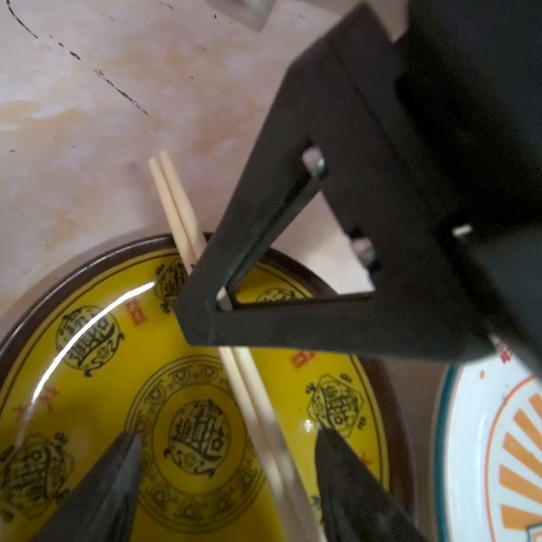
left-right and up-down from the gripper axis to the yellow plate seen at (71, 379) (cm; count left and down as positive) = [6, 0]
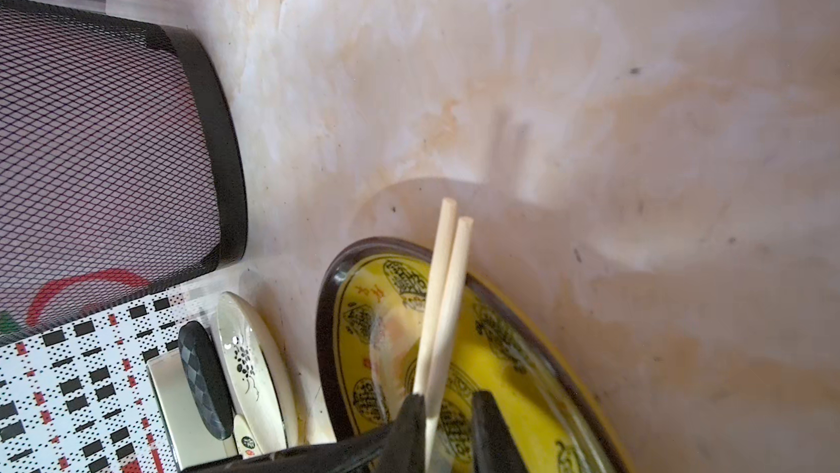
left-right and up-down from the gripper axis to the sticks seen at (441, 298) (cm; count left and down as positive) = [0, -3]
